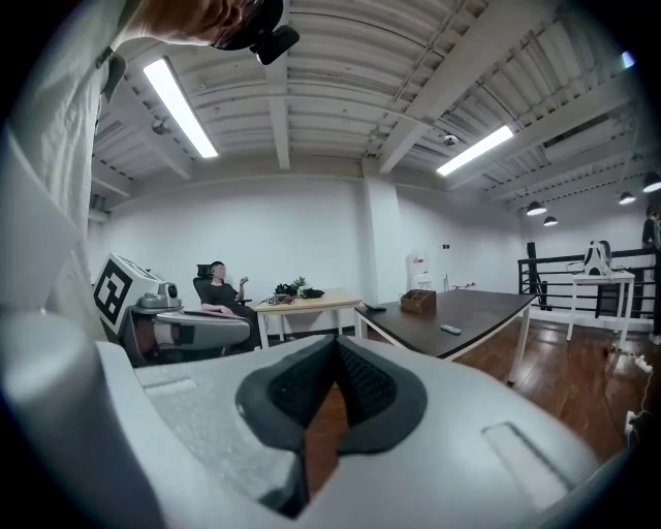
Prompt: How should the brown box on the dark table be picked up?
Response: Grip it gently by a side wall and keep it level so anything inside doesn't spill.

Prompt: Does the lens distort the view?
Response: Yes, it's a wide fisheye-style view with curved lines and dark corners.

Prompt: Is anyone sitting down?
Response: Yes, a person in dark clothes is seated near the back wall.

Prompt: Is the separation between the surface at [318, 271] and the camera under 1 meter?
Response: No.

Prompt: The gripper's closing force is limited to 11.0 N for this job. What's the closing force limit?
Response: The closing force limit is 11.0 N.

